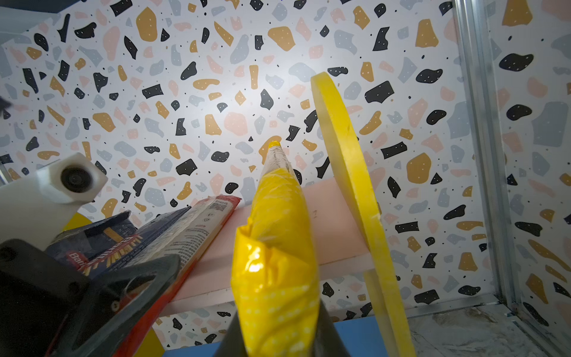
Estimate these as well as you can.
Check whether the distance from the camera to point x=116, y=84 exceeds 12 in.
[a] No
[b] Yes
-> b
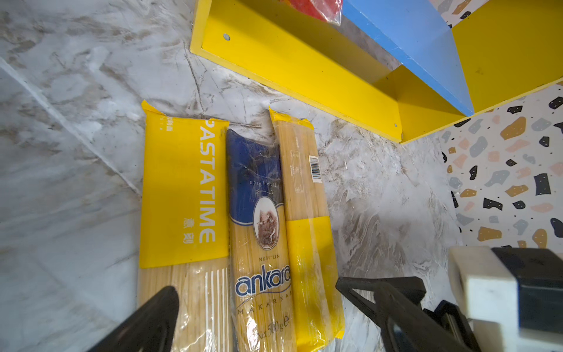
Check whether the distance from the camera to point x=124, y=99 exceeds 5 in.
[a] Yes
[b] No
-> a
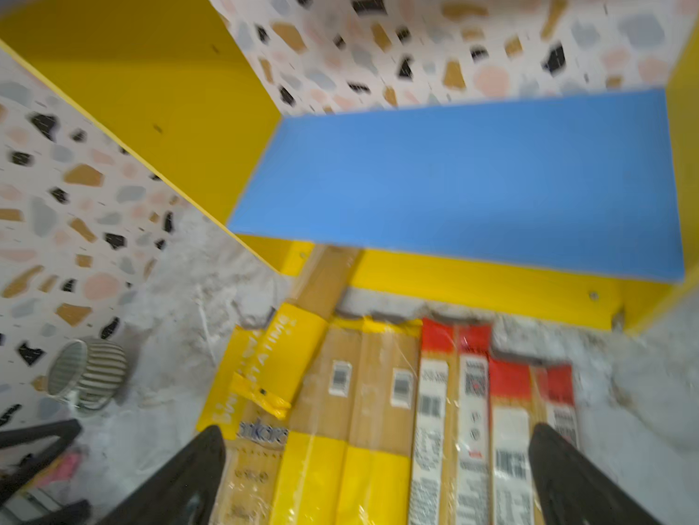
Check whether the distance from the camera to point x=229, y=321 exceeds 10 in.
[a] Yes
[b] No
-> a
